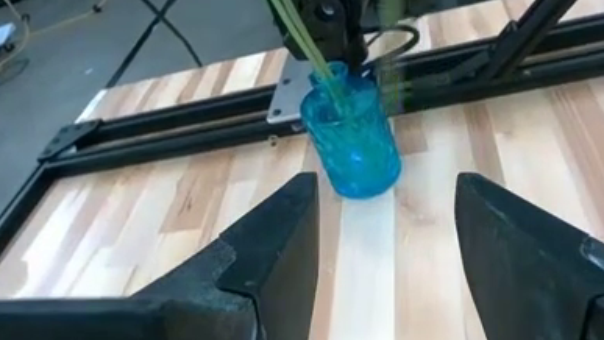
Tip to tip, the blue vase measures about 0.10 metres.
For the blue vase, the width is 0.06 metres.
